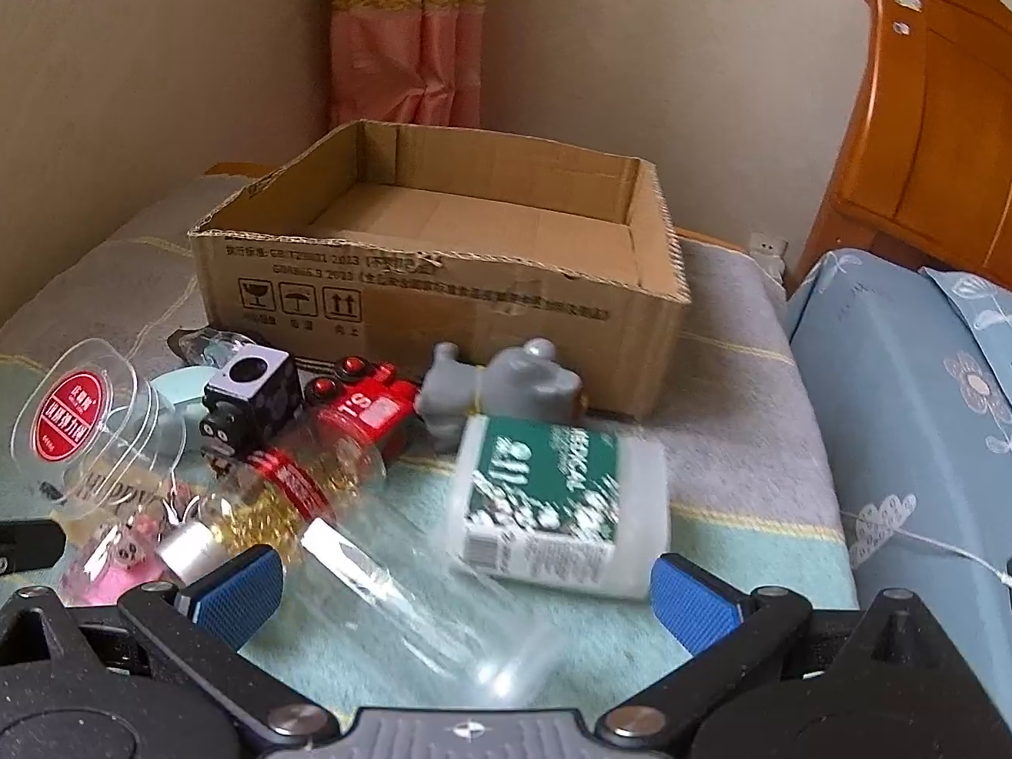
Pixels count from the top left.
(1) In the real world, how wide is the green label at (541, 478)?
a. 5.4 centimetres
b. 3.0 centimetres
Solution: a
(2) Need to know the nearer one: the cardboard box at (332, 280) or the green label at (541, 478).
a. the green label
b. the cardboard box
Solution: a
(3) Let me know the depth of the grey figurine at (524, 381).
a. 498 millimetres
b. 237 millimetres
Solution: b
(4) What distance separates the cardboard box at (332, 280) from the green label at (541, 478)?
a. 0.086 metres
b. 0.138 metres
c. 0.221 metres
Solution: b
